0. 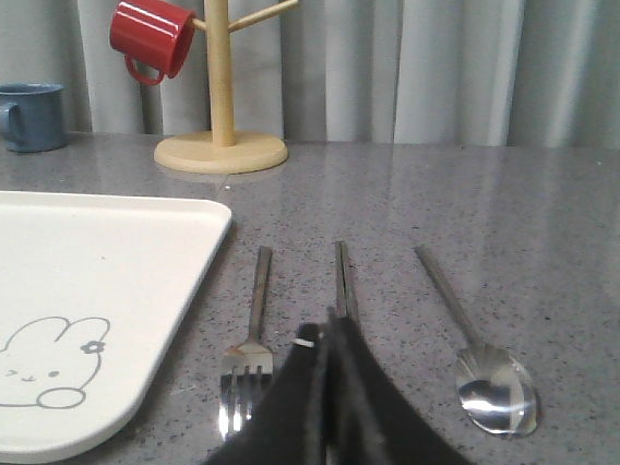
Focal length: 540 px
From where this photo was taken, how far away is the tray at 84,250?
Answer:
38.1 centimeters.
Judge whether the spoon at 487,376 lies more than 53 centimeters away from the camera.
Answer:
Nope.
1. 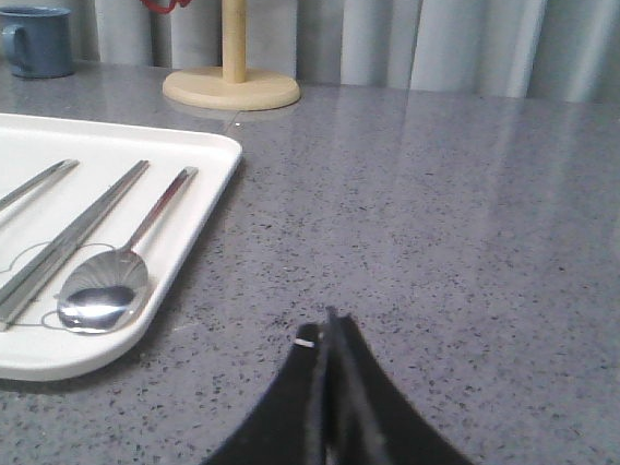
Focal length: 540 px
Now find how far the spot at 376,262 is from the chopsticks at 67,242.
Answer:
16.7 centimeters.
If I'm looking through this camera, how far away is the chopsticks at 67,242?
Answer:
29.1 centimeters.
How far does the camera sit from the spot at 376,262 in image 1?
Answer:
30.0 centimeters.
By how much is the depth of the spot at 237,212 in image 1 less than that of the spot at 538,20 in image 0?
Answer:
29.1 centimeters.
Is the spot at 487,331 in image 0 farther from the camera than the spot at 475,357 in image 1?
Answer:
Yep.
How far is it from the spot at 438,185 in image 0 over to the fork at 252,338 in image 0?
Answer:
31.5 centimeters.
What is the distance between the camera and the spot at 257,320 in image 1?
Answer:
24.9 centimeters.
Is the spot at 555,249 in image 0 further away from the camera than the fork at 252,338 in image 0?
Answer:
Yep.
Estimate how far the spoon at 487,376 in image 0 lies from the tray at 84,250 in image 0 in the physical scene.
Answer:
27.6 centimeters.
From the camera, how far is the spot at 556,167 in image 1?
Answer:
45.2 centimeters.
